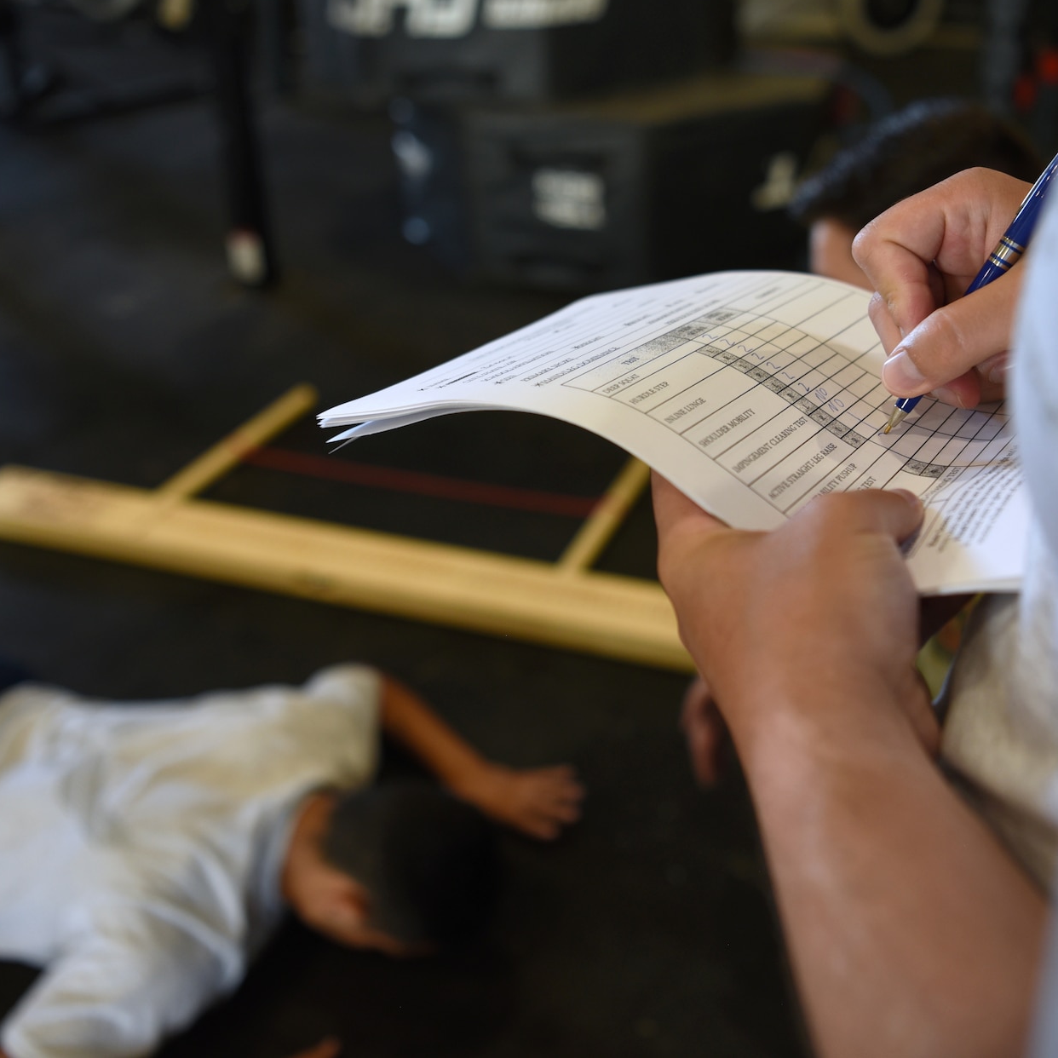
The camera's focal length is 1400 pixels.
Query: What distance separates the point at [488, 65] from the camera?
Result: The range from the camera to the point at [488, 65] is 2.41 m.
Query: What distance separates the printed evaluation form from the camera?
Result: The range from the camera to the printed evaluation form is 0.51 m.
Query: What distance separates the wooden frame on floor from the camera?
Result: The range from the camera to the wooden frame on floor is 1.67 m.
Query: What distance separates the blue pen @ [998, 259] from the camera?
Result: The range from the camera to the blue pen @ [998, 259] is 0.52 m.
Query: What distance separates the black crate @ [612, 182] from the camera?
Result: The range from the camera to the black crate @ [612, 182] is 2.38 m.
